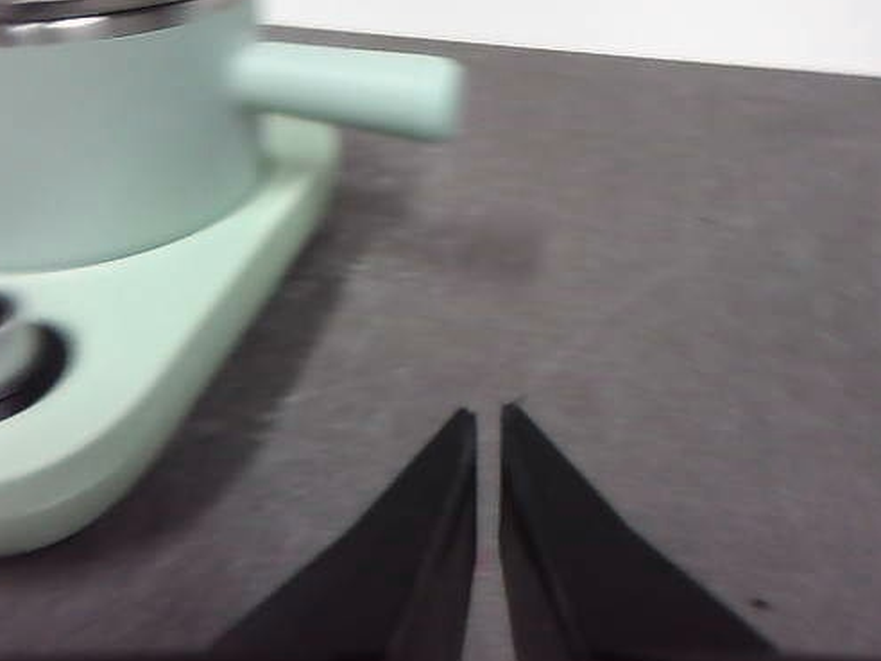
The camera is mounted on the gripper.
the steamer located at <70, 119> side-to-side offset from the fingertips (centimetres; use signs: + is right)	-13.4
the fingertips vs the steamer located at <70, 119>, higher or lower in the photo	lower
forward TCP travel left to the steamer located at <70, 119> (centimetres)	15.5
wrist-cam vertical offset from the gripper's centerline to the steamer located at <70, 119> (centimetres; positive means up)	1.4
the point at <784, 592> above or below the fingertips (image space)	below
